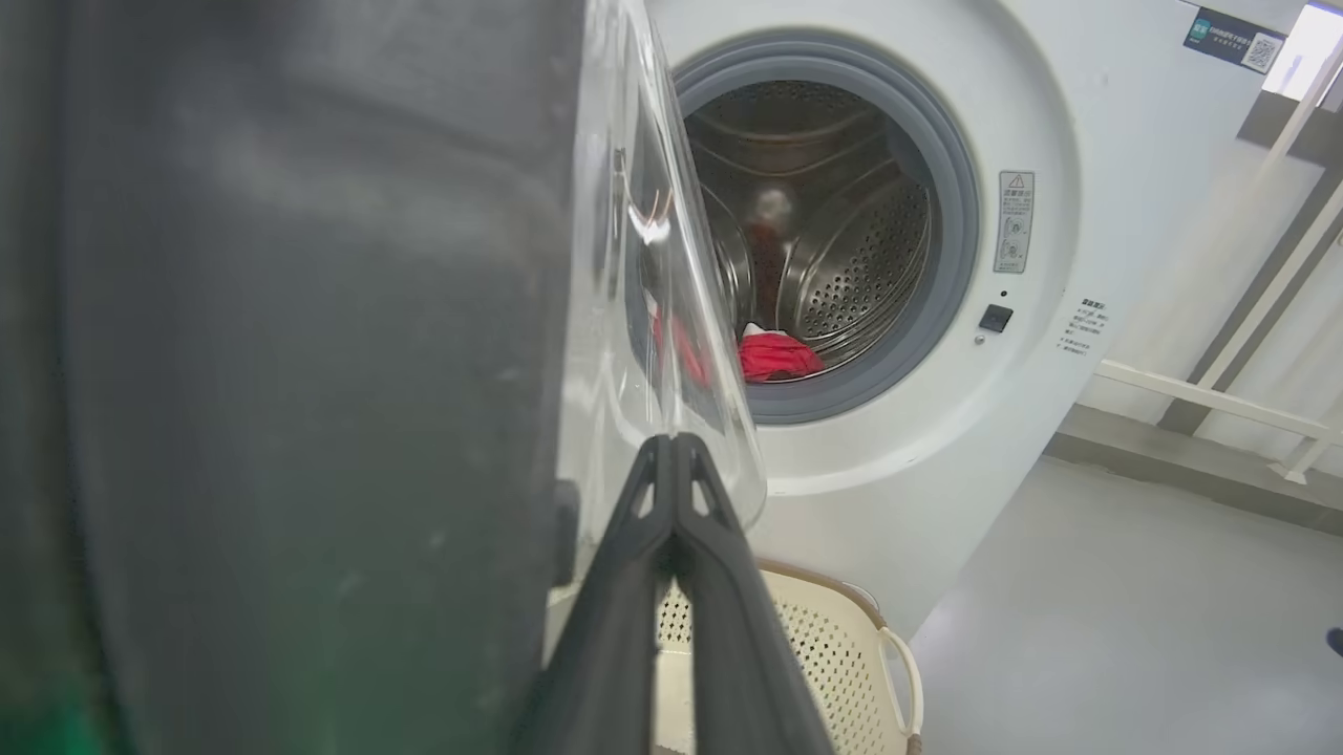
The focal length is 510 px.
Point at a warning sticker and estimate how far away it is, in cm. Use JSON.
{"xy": [1014, 179], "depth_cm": 38.7}
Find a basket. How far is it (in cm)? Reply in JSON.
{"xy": [841, 638], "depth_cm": 55.4}
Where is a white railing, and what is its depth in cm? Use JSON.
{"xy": [1214, 400], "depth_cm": 121.4}
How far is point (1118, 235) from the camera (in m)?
0.375
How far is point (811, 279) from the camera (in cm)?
73.3
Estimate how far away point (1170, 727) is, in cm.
61.5
